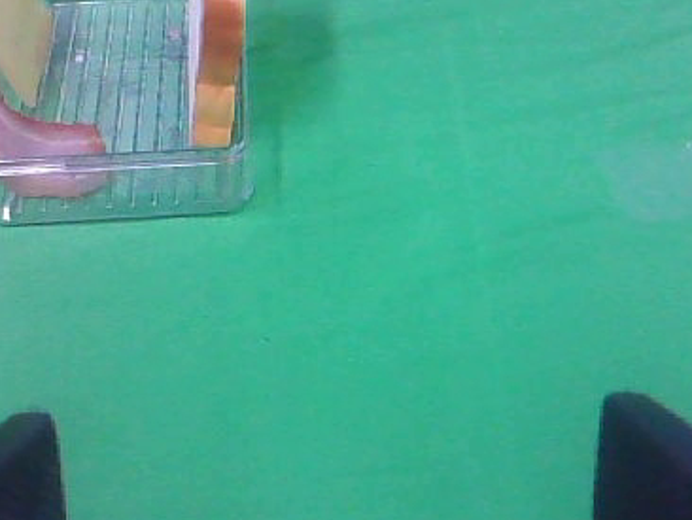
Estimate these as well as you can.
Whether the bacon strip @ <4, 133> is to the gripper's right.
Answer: nope
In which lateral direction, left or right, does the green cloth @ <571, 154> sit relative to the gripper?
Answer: right
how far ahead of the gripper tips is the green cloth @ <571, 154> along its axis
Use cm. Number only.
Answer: 36.5
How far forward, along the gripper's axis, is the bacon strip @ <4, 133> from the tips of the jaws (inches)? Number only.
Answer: 13.6
